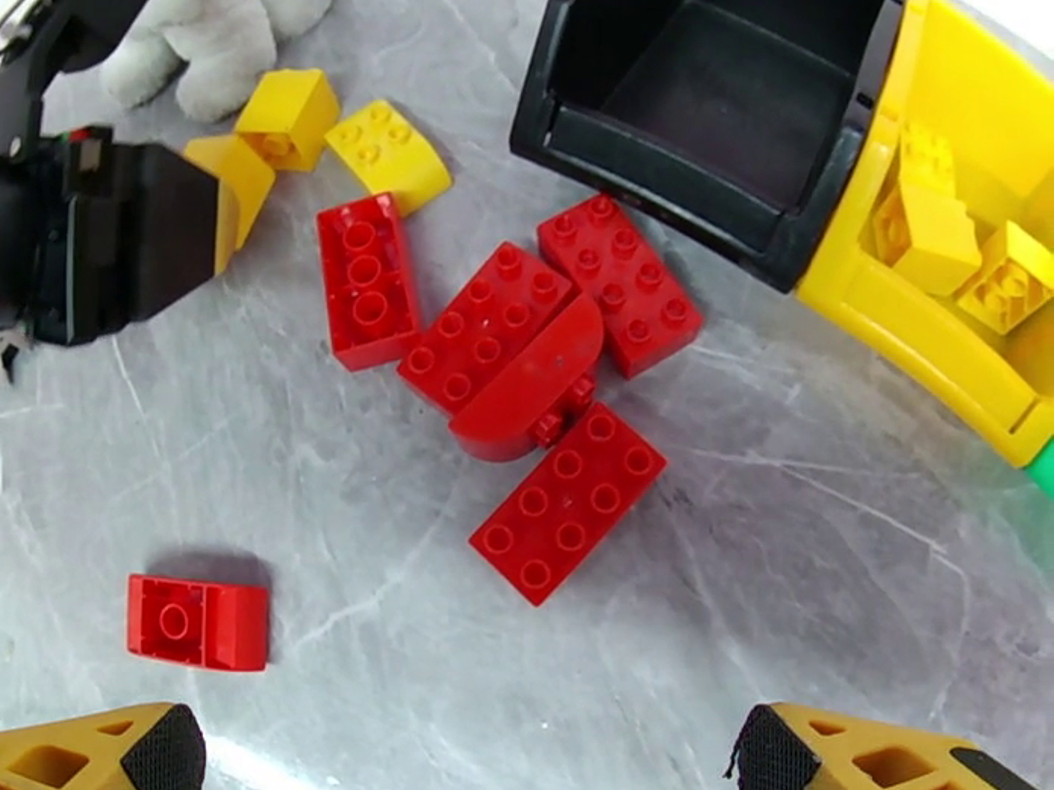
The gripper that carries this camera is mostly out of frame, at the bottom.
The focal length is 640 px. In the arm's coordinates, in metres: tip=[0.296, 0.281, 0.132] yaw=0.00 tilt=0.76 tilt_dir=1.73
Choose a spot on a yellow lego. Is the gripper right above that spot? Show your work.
Yellow lego: pixel (386, 153)
Where the gripper would land: (526, 673)
Offset right in the image ≈ -0.048 m
Offset up in the image ≈ 0.201 m
Image right, in the arm's axes = (cos(yaw), sin(yaw)) = (cos(0.00), sin(0.00)) = (1.000, 0.000)
Image up, in the arm's axes = (-sin(yaw), cos(yaw)) = (0.000, 1.000)
Move = offset right × image right + offset up × image up = -0.048 × (1.000, 0.000) + 0.201 × (0.000, 1.000) = (-0.048, 0.201) m
Target = tip + move = (0.296, 0.281) + (-0.048, 0.201) = (0.248, 0.482) m
Distance to move = √((-0.048)² + 0.201²) = 0.207 m
Lined up (within 0.02 m)? 0.207 ≥ 0.02, so no
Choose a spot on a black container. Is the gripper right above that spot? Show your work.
Black container: pixel (706, 96)
Where the gripper would land: (526, 673)
Offset right in the image ≈ 0.097 m
Offset up in the image ≈ 0.241 m
Image right, in the arm's axes = (cos(yaw), sin(yaw)) = (cos(0.00), sin(0.00)) = (1.000, 0.000)
Image up, in the arm's axes = (-sin(yaw), cos(yaw)) = (0.000, 1.000)
Move = offset right × image right + offset up × image up = 0.097 × (1.000, 0.000) + 0.241 × (0.000, 1.000) = (0.097, 0.241) m
Target = tip + move = (0.296, 0.281) + (0.097, 0.241) = (0.393, 0.522) m
Distance to move = √(0.097² + 0.241²) = 0.260 m
Lined up (within 0.02 m)? 0.260 ≥ 0.02, so no
